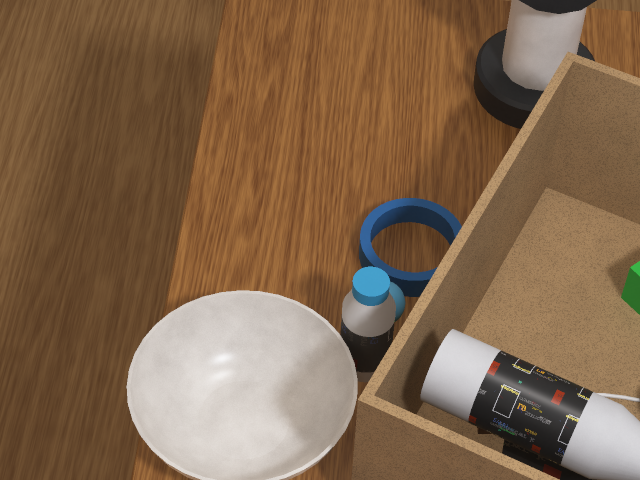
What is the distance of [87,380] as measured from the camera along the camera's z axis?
2145 millimetres

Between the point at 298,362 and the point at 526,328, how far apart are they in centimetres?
20.6

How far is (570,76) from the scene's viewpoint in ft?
4.37

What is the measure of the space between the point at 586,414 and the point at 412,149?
429 mm

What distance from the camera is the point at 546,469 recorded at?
1.19 m

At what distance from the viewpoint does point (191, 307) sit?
1287 mm

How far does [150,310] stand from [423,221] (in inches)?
34.69

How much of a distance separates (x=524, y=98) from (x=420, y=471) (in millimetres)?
474

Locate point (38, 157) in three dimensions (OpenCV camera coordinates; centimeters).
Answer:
(-43.8, -12.8, 239.6)

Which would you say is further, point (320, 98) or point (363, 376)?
point (320, 98)

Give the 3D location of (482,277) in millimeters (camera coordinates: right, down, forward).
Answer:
(140, 32, 1323)

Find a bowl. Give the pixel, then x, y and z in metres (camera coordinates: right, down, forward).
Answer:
[242, 387], at (-0.065, 0.125, 1.301)

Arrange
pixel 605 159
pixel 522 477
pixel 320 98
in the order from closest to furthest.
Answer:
pixel 522 477 → pixel 605 159 → pixel 320 98

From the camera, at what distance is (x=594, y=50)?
1565 mm

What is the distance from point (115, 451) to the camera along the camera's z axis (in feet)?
6.81

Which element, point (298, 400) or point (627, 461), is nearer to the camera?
point (627, 461)

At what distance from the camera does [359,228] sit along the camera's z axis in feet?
4.64

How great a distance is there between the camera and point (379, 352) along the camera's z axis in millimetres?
1280
